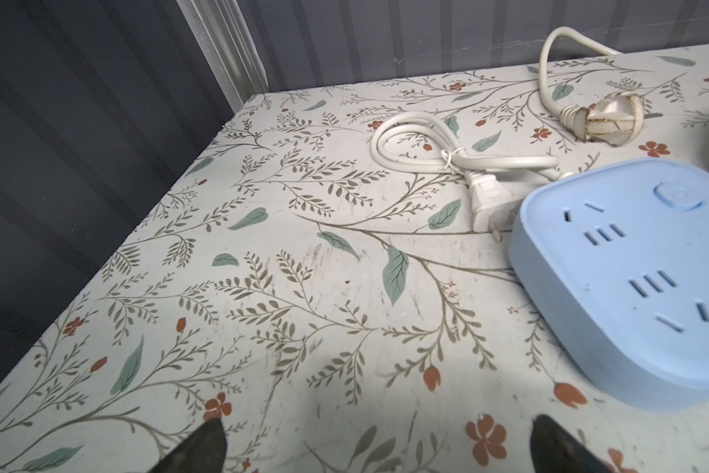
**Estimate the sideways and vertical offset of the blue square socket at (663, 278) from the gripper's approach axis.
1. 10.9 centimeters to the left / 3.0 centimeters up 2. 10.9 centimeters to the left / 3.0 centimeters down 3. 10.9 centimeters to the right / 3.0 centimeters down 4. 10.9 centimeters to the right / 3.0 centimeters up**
4

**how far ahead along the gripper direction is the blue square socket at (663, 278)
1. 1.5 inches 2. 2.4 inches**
1

